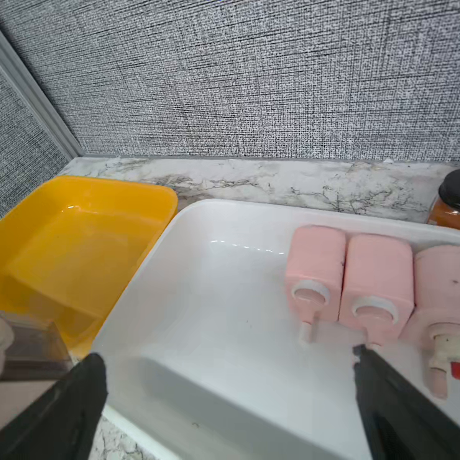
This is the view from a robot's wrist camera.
Determine if the white bin near x=220, y=279 is positioned left of the end effector. Reply YES or NO.
YES

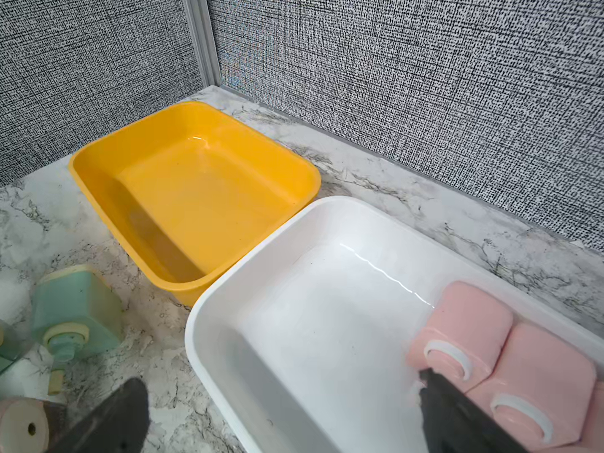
Determine if the white box near x=222, y=305 is positioned left of the end effector. Reply YES or NO.
YES

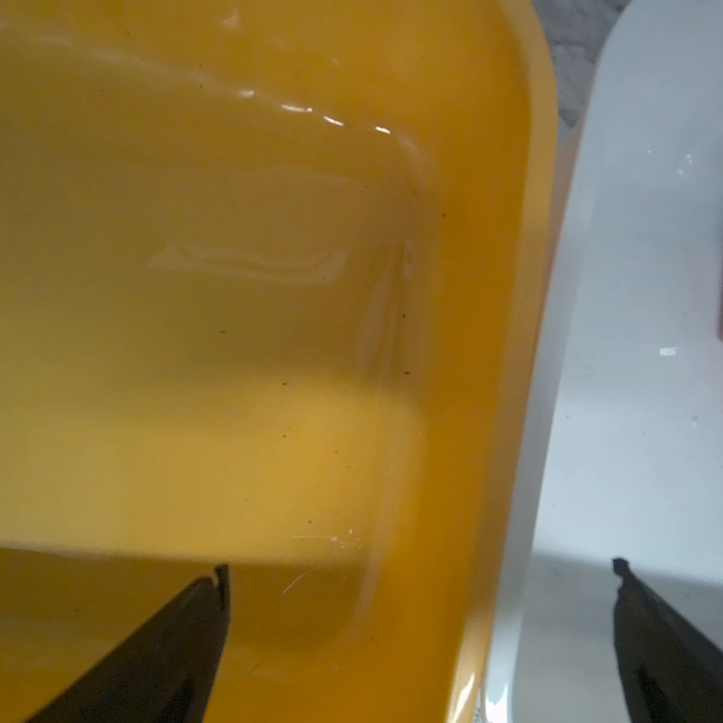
Determine if the yellow box near x=131, y=313 is positioned left of the end effector. Reply YES or NO.
YES

